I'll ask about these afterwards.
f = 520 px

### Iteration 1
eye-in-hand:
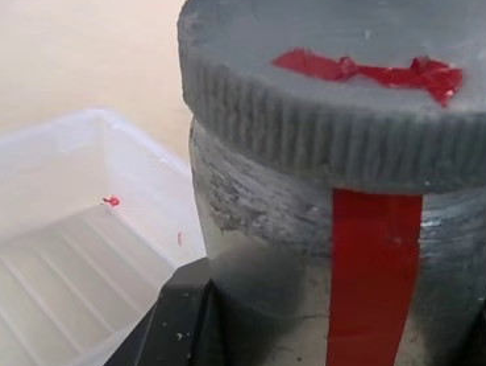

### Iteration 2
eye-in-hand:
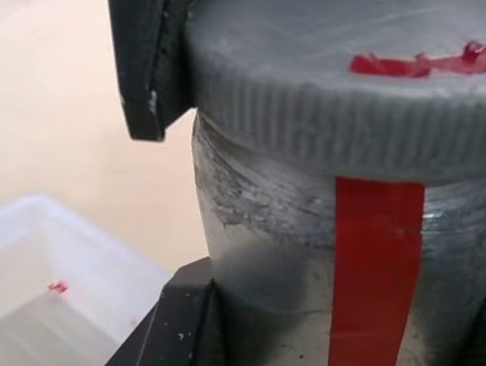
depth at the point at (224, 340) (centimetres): 8.1
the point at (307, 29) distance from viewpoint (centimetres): 6.1
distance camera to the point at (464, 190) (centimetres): 5.5
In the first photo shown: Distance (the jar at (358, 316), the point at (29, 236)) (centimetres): 19.7
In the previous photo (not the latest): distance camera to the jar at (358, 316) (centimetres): 6.1
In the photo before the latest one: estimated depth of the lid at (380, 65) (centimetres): 5.7
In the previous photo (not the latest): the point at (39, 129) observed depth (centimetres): 22.1
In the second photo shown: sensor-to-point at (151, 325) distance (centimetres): 7.1
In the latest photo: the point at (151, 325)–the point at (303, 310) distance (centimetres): 2.2
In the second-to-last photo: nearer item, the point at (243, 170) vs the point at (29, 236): point at (243, 170)
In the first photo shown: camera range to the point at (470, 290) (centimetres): 6.3
